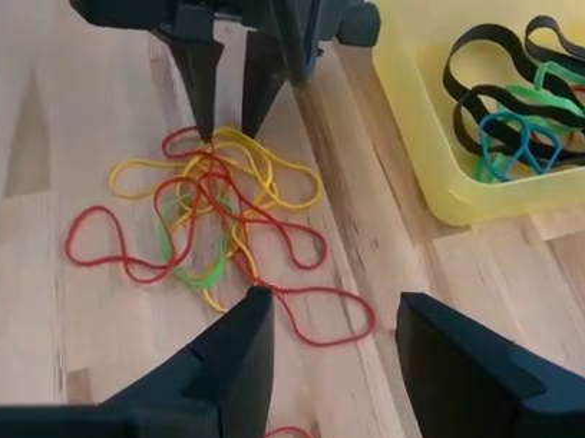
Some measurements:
Input: Quick one: depth of pixel [189, 55]? Roughly is fine. Say it as you would aloud.
Output: Twenty-six centimetres
Input: For my depth test, please say which of pixel [10, 63] and pixel [352, 299] is the farther object.
Output: Pixel [10, 63]
Input: Find the distance between pixel [427, 63] and the camera. Roughly is fine. Say it as you would aloud.
Output: Thirty-seven centimetres
Input: Is pixel [48, 202] in excess of 10 centimetres from the lens?
Output: Yes
Input: How far from the camera would you say pixel [66, 371] is? Roughly is fine. Say it as you would aloud.
Output: Twenty-six centimetres
